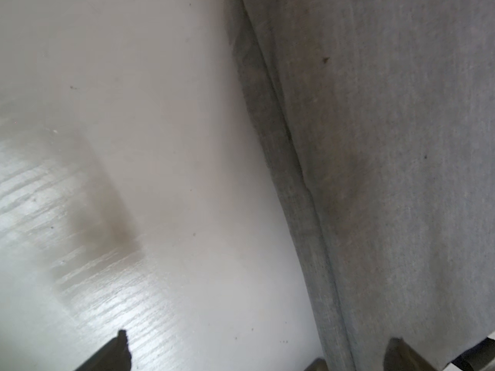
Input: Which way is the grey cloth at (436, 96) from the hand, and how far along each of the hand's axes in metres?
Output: 0.089 meters to the right / 0.076 meters up / 0.075 meters forward.
